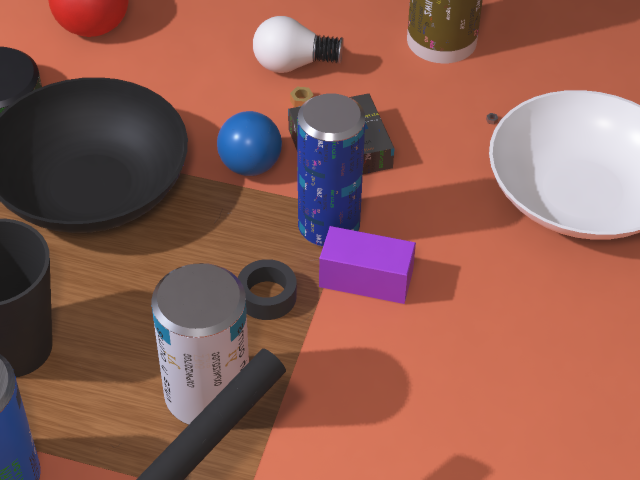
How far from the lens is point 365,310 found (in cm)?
107.4

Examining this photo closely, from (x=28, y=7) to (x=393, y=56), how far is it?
0.368m

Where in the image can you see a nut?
(299, 94)

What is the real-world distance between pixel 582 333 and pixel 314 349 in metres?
0.216

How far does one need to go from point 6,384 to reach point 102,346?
0.176m

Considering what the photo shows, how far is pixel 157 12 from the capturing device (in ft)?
4.320

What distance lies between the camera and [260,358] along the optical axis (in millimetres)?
865

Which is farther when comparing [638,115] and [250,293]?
[638,115]

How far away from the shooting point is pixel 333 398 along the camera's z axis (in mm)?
1018

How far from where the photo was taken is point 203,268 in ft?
3.092

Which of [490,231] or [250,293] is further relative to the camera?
[490,231]

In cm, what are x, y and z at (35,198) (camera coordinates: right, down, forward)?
(-24.5, -3.6, 114.2)

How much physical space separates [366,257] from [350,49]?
0.299m

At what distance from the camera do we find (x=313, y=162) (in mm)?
1040

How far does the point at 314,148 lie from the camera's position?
40.47 inches

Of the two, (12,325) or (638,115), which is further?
(638,115)

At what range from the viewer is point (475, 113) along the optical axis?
122.7cm

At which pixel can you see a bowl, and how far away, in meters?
[572, 162], 1.181 meters

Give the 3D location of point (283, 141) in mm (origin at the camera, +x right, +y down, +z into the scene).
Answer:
(-33, -89, 1200)
